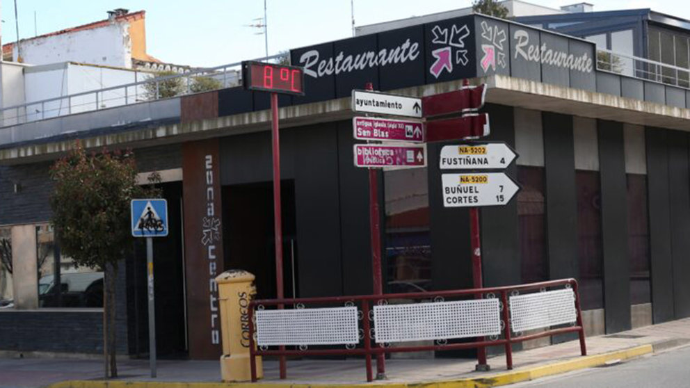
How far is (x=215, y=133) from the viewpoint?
17.2 m

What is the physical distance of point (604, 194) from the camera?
18.0 metres

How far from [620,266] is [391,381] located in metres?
7.24

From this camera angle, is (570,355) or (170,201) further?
(170,201)

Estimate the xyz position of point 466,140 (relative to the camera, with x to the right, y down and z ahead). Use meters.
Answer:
(1.54, -0.68, 12.94)

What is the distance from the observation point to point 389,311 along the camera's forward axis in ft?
41.7

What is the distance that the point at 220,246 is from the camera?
17594 mm

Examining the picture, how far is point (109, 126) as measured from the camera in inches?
757

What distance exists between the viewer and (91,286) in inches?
779

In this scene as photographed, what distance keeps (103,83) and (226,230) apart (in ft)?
41.4

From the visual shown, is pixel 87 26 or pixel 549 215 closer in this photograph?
pixel 549 215

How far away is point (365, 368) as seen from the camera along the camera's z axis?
1442cm

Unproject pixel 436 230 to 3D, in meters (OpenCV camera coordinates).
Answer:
(1.36, 0.54, 15.14)

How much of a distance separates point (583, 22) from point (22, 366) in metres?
18.3

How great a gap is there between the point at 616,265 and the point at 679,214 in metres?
3.15

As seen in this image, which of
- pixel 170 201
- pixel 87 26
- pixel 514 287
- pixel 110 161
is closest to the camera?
pixel 514 287

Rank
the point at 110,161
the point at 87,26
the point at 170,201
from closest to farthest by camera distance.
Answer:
the point at 110,161 → the point at 170,201 → the point at 87,26

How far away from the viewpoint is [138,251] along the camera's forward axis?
19.1 m

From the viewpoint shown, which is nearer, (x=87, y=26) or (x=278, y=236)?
(x=278, y=236)

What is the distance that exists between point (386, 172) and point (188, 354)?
17.8 feet

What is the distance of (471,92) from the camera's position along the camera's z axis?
12852 mm

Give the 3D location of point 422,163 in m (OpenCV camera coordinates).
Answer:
(0.99, -0.40, 13.08)

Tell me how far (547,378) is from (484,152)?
2.94 meters
